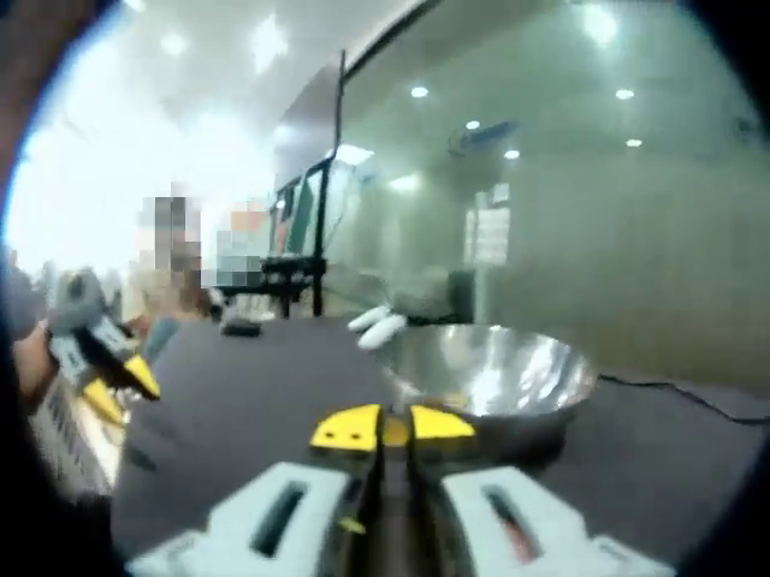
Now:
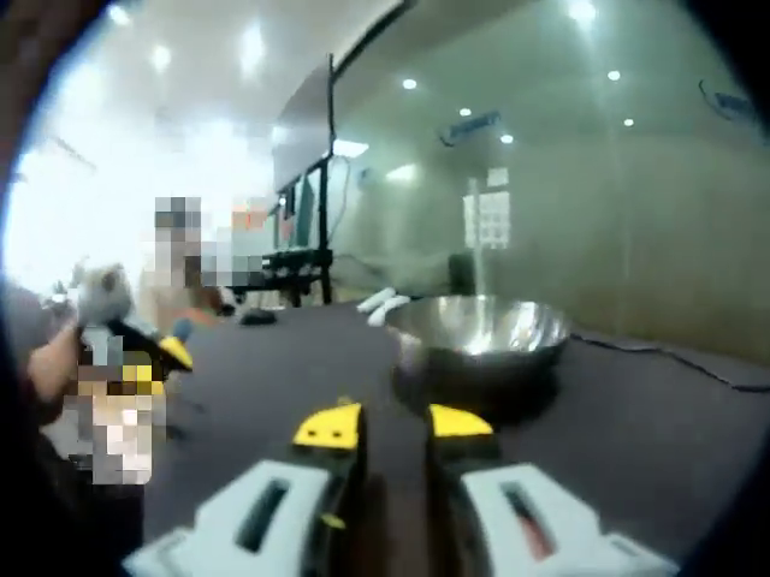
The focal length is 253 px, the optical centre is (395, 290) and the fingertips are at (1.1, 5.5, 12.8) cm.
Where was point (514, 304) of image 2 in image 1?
[528, 340]
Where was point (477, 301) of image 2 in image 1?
[487, 332]
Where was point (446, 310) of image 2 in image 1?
[451, 343]
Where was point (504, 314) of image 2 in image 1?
[516, 350]
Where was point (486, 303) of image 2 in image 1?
[497, 335]
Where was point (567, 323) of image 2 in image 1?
[591, 370]
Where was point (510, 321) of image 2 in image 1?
[523, 359]
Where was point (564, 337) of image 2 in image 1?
[586, 383]
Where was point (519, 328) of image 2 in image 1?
[532, 368]
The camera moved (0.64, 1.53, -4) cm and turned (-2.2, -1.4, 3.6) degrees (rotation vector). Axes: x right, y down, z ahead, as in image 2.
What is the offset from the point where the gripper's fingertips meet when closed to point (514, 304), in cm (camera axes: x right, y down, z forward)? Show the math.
Match in image 1: (528, 340)
Lens distortion: too large to triangulate
Depth by eye ≈ 31.7 cm
Right of the camera ≈ 16.2 cm
Down from the camera ≈ 1.9 cm
From the fingertips = (right, down, depth) − fingertips = (16.2, 1.9, 31.7) − (1.1, 5.5, 12.8) = (15.1, -3.6, 18.9) cm
Between the fingers? no
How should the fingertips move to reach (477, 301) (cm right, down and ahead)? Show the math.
Match in image 1: (487, 332)
Lens distortion: too large to triangulate
Depth by eye ≈ 34.8 cm
Right of the camera ≈ 11.7 cm
Down from the camera ≈ 1.5 cm
From the fingertips = (right, down, depth) − fingertips = (11.7, 1.5, 34.8) − (1.1, 5.5, 12.8) = (10.6, -4.0, 22.0) cm
Between the fingers? no
